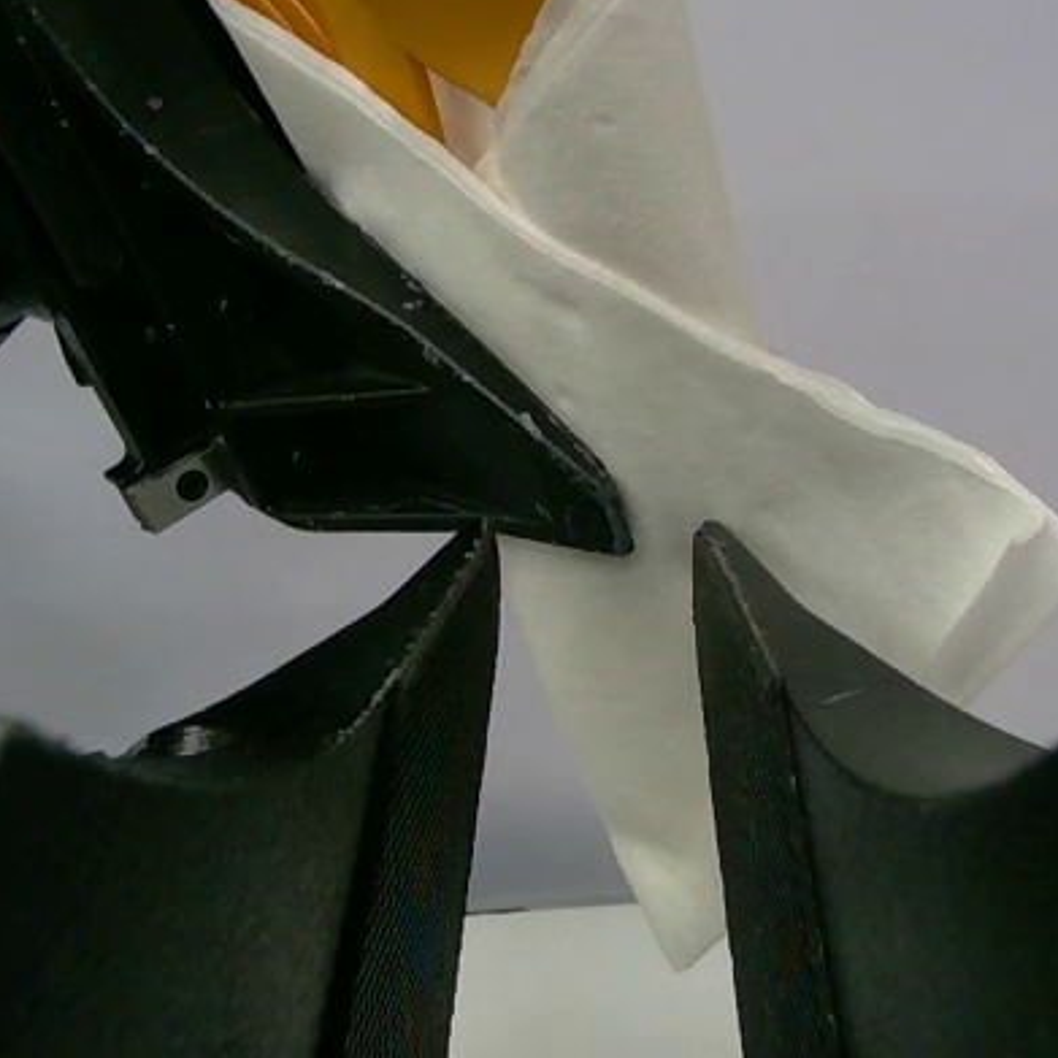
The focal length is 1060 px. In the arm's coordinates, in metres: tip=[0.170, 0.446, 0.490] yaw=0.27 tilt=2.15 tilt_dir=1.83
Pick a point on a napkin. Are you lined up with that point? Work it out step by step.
Napkin: pixel (575, 239)
Going straight down, the gripper lands at: (599, 535)
Gap right in the picture: about -0.002 m
Gap up in the picture: about -0.005 m (measured parallel to the ground, though from here the point appears above the landing spot)
Picture right, in the arm's axes = (cos(yaw), sin(yaw)) = (cos(0.27), sin(0.27)) = (0.964, 0.267)
Picture up, in the arm's axes = (-sin(yaw), cos(yaw)) = (-0.267, 0.964)
Move = gap right * picture right + gap up * picture up = -0.002 * (0.964, 0.267) + (-0.005) * (-0.267, 0.964) = (-0.001, -0.005) m
New position = tip + move = (0.170, 0.446) + (-0.001, -0.005) = (0.169, 0.441) m
Length of the move = sqrt((-0.001)^2 + (-0.005)^2) = 0.005 m
Lined up (within 0.02 m)? 0.005 < 0.02, so yes
